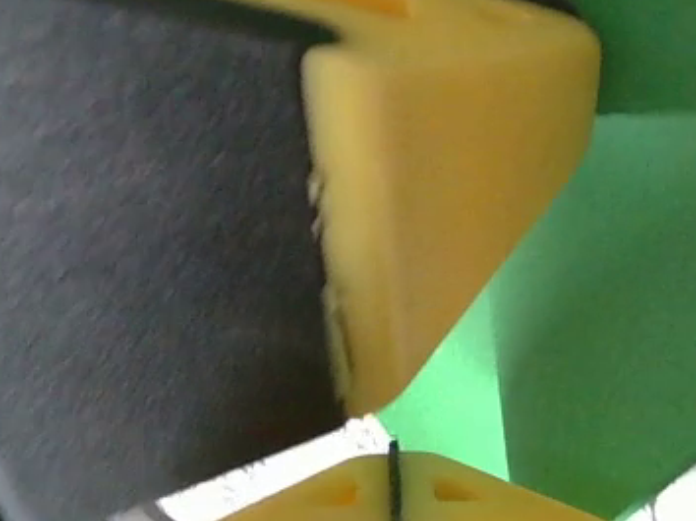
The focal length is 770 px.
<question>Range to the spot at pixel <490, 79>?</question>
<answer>Roughly 5.9 centimeters.</answer>
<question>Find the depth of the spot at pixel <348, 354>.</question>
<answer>Maybe 6.5 centimeters.</answer>
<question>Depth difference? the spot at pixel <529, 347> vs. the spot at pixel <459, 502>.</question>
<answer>2.9 centimeters, approximately.</answer>
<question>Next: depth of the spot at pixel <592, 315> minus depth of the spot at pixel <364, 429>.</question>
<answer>Estimated -5.4 centimeters.</answer>
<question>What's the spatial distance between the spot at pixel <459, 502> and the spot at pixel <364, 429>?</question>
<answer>I get 7.3 centimeters.</answer>
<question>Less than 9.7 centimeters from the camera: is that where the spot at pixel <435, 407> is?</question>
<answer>no</answer>
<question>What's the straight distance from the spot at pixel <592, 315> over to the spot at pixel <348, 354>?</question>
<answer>Just about 4.4 centimeters.</answer>
